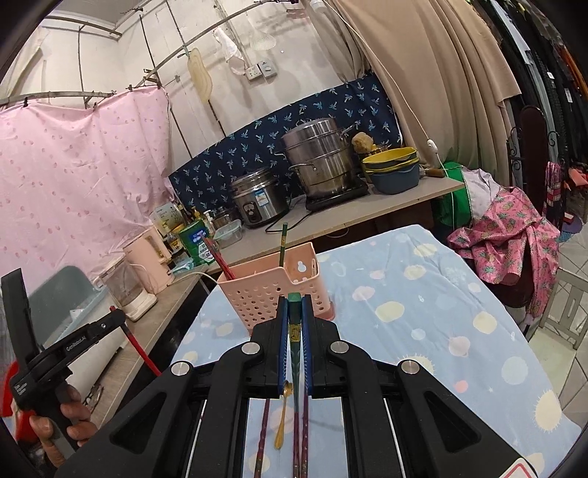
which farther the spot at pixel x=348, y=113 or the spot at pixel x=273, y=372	the spot at pixel x=348, y=113
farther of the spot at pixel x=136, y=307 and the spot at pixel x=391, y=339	the spot at pixel x=136, y=307
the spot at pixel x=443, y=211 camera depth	83 cm
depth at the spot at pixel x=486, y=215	66 cm
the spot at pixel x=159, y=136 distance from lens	115 cm
